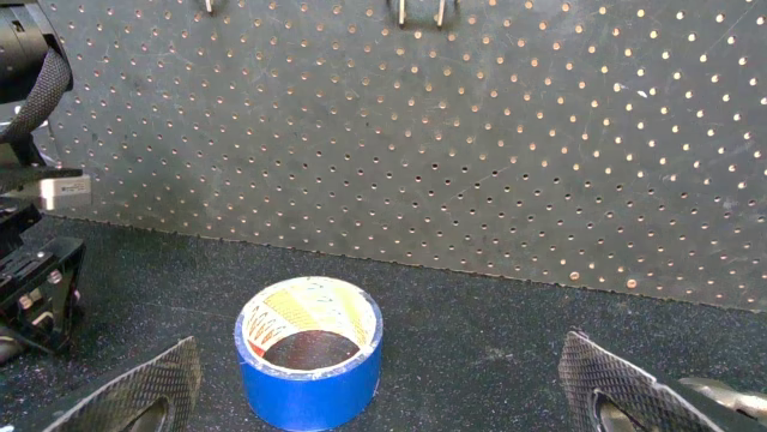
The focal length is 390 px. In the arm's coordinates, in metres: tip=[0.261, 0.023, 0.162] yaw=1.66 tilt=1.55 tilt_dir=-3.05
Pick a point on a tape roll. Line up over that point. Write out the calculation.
Tape roll: at (309, 323)
Spot straight below the gripper: below the picture
Gap right in the picture ~ -0.048 m
Gap up in the picture ~ 0.145 m
Picture right, in the arm's axes = (cos(yaw), sin(yaw)) = (cos(1.66), sin(1.66)) = (-0.089, 0.996)
Picture up, in the arm's axes = (-sin(yaw), cos(yaw)) = (-0.996, -0.089)
Move = gap right * picture right + gap up * picture up = -0.048 * (-0.089, 0.996) + 0.145 * (-0.996, -0.089) = (-0.140, -0.061) m
Goal = tip + move = (0.261, 0.023) + (-0.140, -0.061) = (0.121, -0.038) m
Length of the move = sqrt((-0.140)**2 + (-0.061)**2) = 0.153 m
Lined up already (within 0.02 m)? 0.153 >= 0.02, so no
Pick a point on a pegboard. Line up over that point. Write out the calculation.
Pegboard: at (523, 143)
Spot straight below the gripper: below the picture
Gap right in the picture ~ 0.112 m
Gap up in the picture ~ 0.243 m
Picture right, in the arm's axes = (cos(yaw), sin(yaw)) = (cos(1.66), sin(1.66)) = (-0.089, 0.996)
Picture up, in the arm's axes = (-sin(yaw), cos(yaw)) = (-0.996, -0.089)
Move = gap right * picture right + gap up * picture up = 0.112 * (-0.089, 0.996) + 0.243 * (-0.996, -0.089) = (-0.252, 0.090) m
Goal = tip + move = (0.261, 0.023) + (-0.252, 0.090) = (0.009, 0.113) m
Length of the move = sqrt((-0.252)**2 + 0.090**2) = 0.268 m
Lined up already (within 0.02 m)? 0.268 >= 0.02, so no
